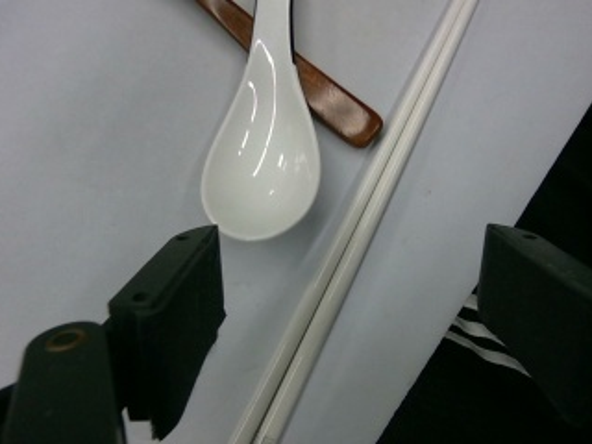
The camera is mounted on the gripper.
<question>In this picture, how far from the camera is the surface at x=387, y=306?</question>
<answer>15.2cm</answer>
<question>In this picture, how far from the camera is the surface at x=470, y=339?</question>
<answer>22.8cm</answer>
<question>In this picture, how far from the camera is the surface at x=45, y=350?</question>
<answer>6.3cm</answer>
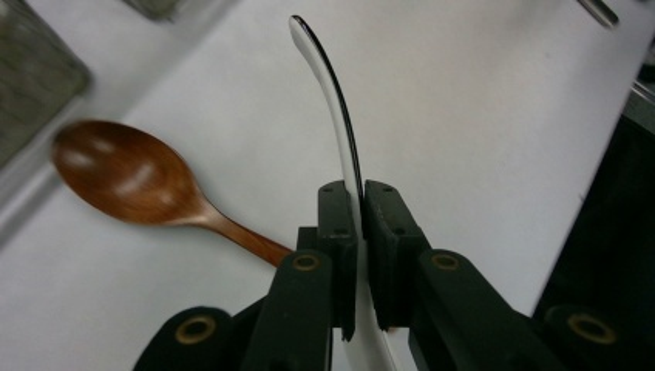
<question>In this picture, how far from the camera is the surface at x=351, y=102?</question>
<answer>19.5cm</answer>
<question>In this picture, how far from the camera is the surface at x=351, y=81?</question>
<answer>19.8cm</answer>
<question>In this picture, how far from the camera is the surface at x=47, y=260?</question>
<answer>15.3cm</answer>
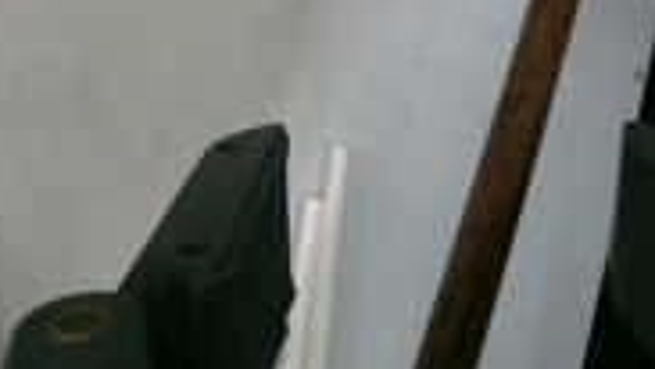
<question>In this picture, how far from the camera is the surface at x=84, y=202?</question>
<answer>16.4cm</answer>
<question>In this picture, how far from the camera is the surface at x=180, y=62?</question>
<answer>16.7cm</answer>
<question>In this picture, how far from the camera is the surface at x=406, y=77?</question>
<answer>17.3cm</answer>
